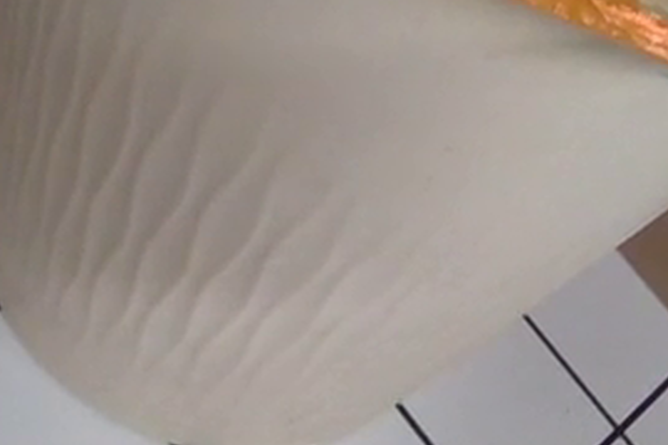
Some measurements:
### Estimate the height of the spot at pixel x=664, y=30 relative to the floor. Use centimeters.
27.7

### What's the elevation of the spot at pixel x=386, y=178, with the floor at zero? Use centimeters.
20.4

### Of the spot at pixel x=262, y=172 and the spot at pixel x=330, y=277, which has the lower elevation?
spot at pixel x=330, y=277

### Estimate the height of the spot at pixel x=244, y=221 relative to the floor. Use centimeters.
16.5

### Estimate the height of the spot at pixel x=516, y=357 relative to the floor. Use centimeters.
0.0

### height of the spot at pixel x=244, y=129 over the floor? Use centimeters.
19.8

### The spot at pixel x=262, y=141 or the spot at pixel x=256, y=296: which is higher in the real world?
spot at pixel x=262, y=141

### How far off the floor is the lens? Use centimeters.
35.9

